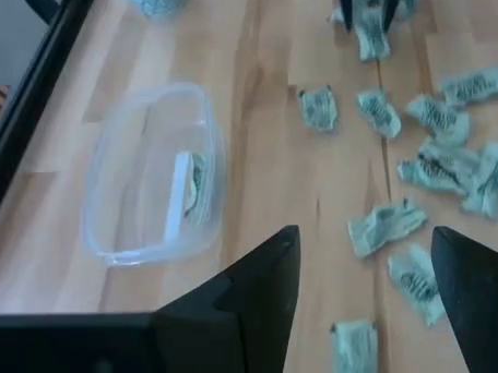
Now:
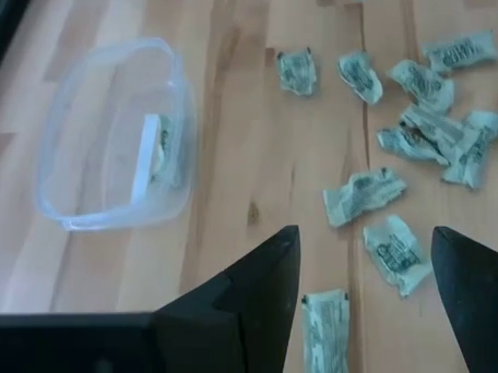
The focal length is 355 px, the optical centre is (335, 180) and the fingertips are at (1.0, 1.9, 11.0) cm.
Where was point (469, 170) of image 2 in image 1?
[487, 200]
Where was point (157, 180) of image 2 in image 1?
[190, 215]
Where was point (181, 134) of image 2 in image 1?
[212, 171]
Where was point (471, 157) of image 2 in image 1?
[488, 187]
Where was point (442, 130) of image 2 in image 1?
[460, 161]
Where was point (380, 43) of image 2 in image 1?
[396, 79]
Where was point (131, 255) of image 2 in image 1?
[166, 289]
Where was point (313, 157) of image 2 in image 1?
[337, 190]
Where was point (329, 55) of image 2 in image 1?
[348, 91]
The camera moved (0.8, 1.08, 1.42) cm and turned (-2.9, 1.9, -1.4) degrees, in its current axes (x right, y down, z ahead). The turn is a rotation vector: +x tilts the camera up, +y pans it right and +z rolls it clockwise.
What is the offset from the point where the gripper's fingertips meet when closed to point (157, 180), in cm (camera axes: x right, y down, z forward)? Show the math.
Match in image 1: (190, 215)
Lens distortion: small
Corrected for the turn = (190, 215) rotated by (2.9, -1.9, 1.4) degrees = (176, 194)
Parallax in x = 176 - 157 = 19 px
Pixels from centre = 176 - 335 = -159 px
Depth = (focal length * move right - pixels from centre * move ahead) / parallax = (355 * 0.8 - (-159) * 1.42) / 19 = (284 - (-225.78)) / 19 = 509.78 / 19 = 26.8 cm
Right of the camera = (x - centre x) * depth / focal length = (157 - 335) * 26.8 / 355 = -13.4 cm
Down from the camera = (y - centre y) * depth / focal length = (180 - 180) * 26.8 / 355 = 0.0 cm
From the fingertips = (right, down, depth) - fingertips = (-13.4, 0.0, 26.8) - (1.0, 1.9, 11.0) = (-14.4, -1.9, 15.8) cm
Between the fingers? no
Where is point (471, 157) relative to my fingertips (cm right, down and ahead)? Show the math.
Match in image 1: (488, 187)
Lens distortion: small
Corrected for the turn = (488, 187) rotated by (2.9, -1.9, 1.4) degrees = (474, 173)
Parallax in y = 173 - 157 = 16 px
Pixels from centre = 173 - 180 = -7 px
Depth = (focal length * move down - pixels from centre * move ahead) / parallax = (355 * 1.08 - (-7) * 1.42) / 16 = (383.4 - (-9.94)) / 16 = 393.34 / 16 = 24.6 cm
Right of the camera = (x - centre x) * depth / focal length = (471 - 335) * 24.6 / 355 = 9.4 cm
Down from the camera = (y - centre y) * depth / focal length = (157 - 180) * 24.6 / 355 = -1.6 cm
From the fingertips = (right, down, depth) - fingertips = (9.4, -1.6, 24.6) - (1.0, 1.9, 11.0) = (8.4, -3.5, 13.6) cm
Between the fingers? no
